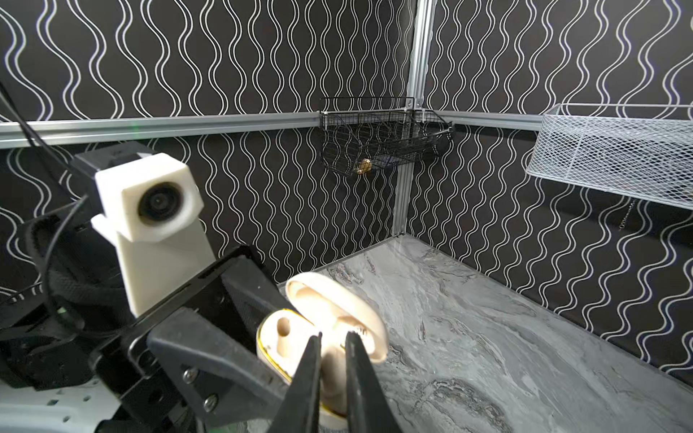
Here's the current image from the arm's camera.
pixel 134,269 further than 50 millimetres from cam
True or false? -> true
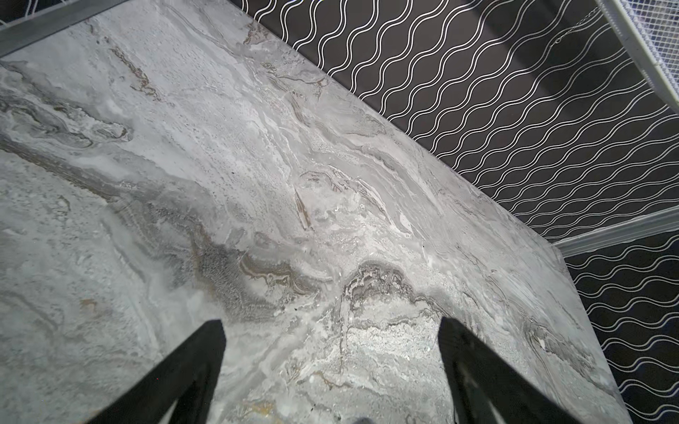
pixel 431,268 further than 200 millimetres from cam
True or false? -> true
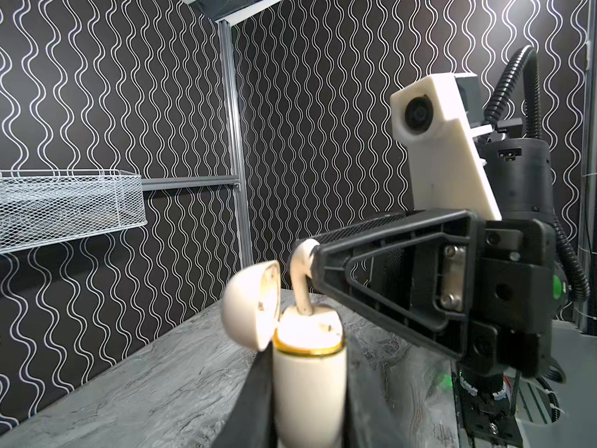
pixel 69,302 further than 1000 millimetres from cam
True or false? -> false
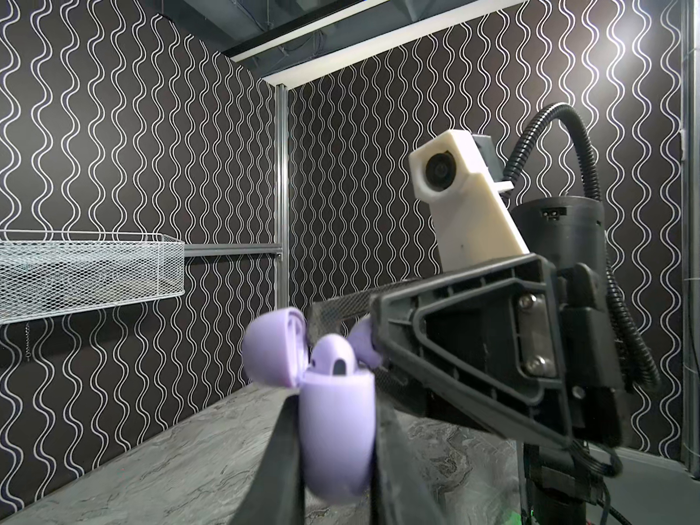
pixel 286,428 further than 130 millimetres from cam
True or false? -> false
